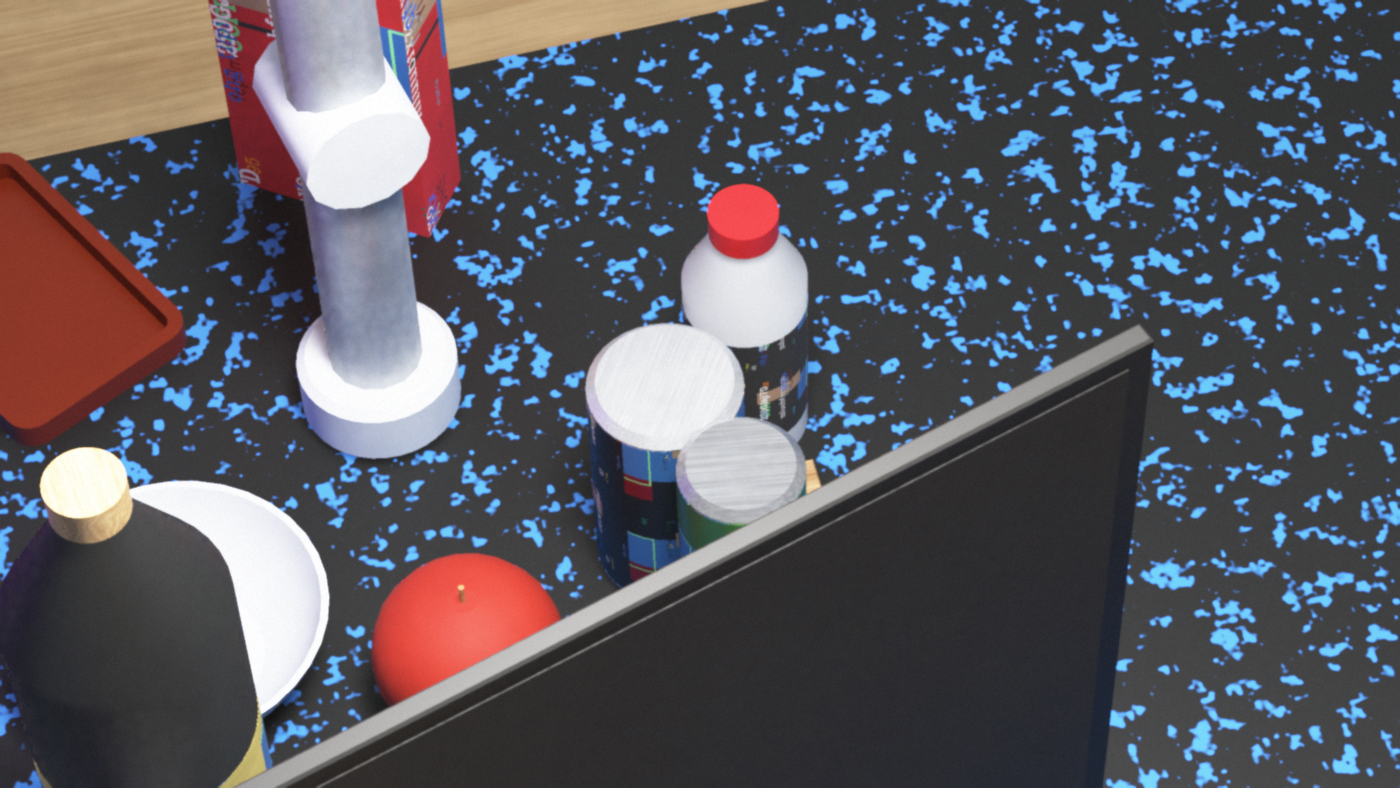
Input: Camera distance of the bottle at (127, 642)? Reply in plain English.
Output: Roughly 4.7 feet.
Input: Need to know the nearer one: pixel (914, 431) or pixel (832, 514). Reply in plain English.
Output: Pixel (832, 514), it seems.
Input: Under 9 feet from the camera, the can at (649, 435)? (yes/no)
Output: Yes.
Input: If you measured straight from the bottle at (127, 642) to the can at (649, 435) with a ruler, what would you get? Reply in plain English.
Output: Somewhere around 1.0 feet.
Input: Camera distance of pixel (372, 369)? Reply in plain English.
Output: Its depth is about 5.7 feet.
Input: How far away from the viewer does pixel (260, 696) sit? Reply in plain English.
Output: 5.6 feet from the camera.
